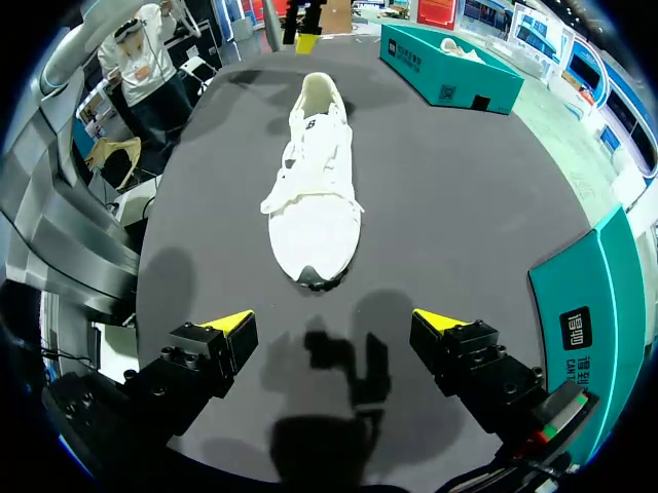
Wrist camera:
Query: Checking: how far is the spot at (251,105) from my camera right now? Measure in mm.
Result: About 436 mm
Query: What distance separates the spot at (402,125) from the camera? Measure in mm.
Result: About 364 mm
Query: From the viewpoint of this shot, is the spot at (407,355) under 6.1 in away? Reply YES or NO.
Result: NO
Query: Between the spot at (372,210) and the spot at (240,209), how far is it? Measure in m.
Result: About 0.189 m
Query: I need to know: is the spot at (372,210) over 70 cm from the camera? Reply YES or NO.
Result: NO
